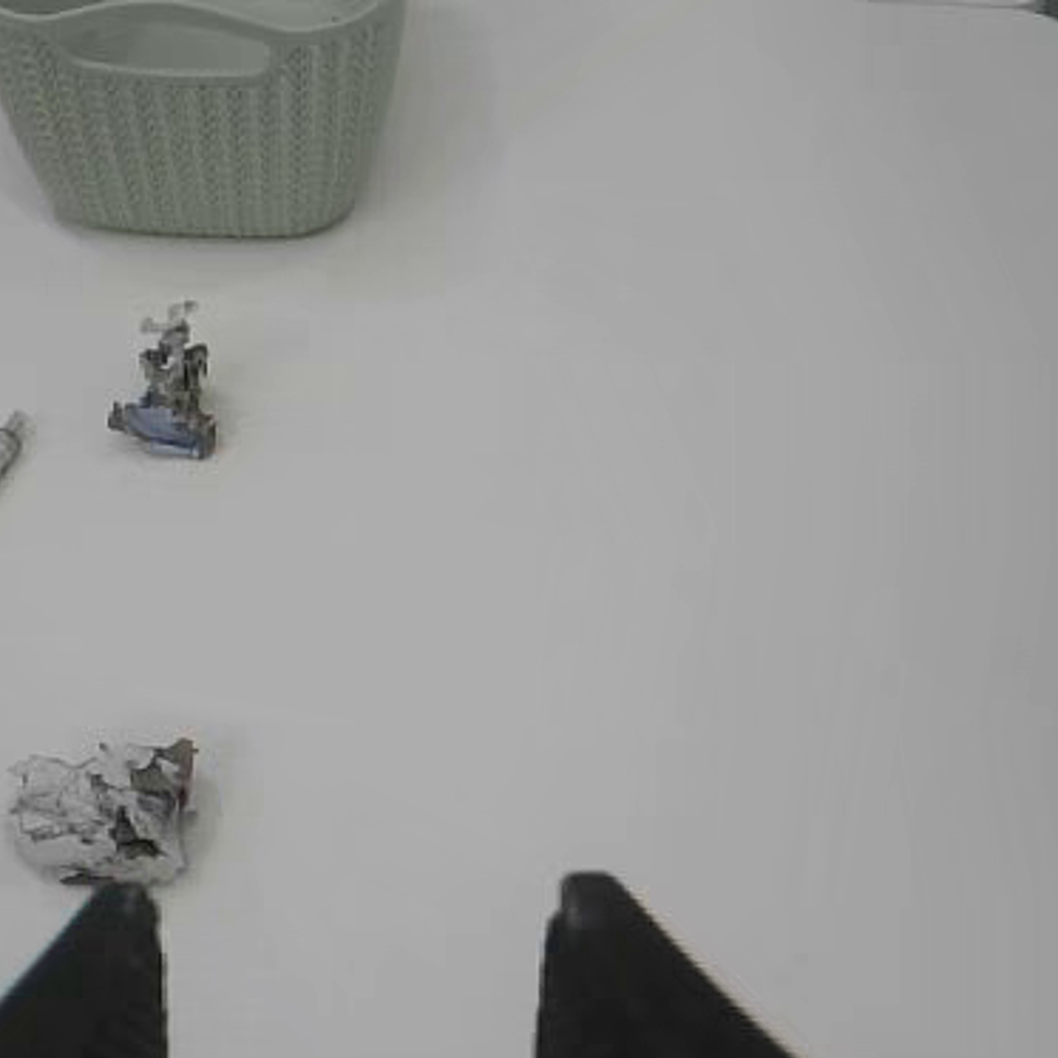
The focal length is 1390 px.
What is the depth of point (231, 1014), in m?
0.350
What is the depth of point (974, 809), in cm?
38.8
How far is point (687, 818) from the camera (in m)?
0.385
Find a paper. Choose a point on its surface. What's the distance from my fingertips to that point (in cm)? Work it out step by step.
Where the fingertips would meet: at (346, 918), depth: about 12.1 cm
Paper: at (100, 821), depth: about 35.3 cm
Forward = object depth - fingertip depth = 35.3 - 12.1 = 23.2 cm
Right of the fingertips: about -6.4 cm
Down from the fingertips: about 2.4 cm
Distance = sqrt(forward^2 + right^2 + down^2) = sqrt(23.2^2 + (-6.4)^2 + 2.4^2) = 24.2 cm
